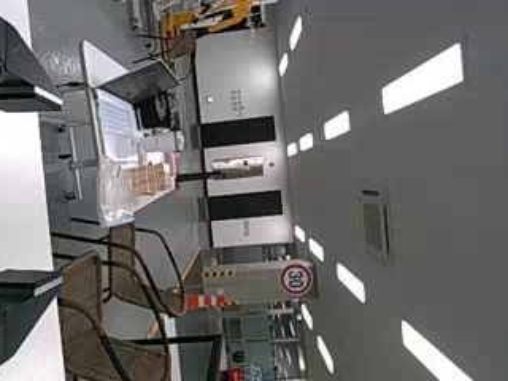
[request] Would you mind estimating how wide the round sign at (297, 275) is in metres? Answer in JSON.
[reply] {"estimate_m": 0.41}
